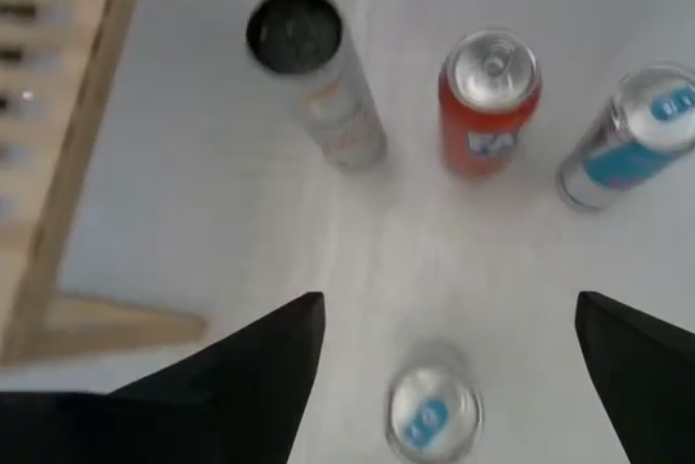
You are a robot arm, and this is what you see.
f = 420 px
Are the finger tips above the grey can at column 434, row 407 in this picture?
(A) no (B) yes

B

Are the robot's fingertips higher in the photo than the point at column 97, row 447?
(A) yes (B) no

A

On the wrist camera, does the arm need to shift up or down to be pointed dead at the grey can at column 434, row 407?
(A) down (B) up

A

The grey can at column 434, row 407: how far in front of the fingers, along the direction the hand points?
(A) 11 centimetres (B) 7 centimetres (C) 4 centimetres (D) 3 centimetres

B

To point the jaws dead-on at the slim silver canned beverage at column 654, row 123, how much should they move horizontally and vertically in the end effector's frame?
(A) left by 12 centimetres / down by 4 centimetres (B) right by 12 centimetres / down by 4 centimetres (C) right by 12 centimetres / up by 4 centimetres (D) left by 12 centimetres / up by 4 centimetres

C

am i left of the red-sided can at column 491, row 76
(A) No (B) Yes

B

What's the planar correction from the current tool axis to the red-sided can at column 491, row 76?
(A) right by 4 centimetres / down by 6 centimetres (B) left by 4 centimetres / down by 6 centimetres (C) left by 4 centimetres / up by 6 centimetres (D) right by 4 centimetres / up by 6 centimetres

D

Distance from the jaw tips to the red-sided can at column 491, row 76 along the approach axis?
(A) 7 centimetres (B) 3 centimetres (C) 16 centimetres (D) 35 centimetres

C

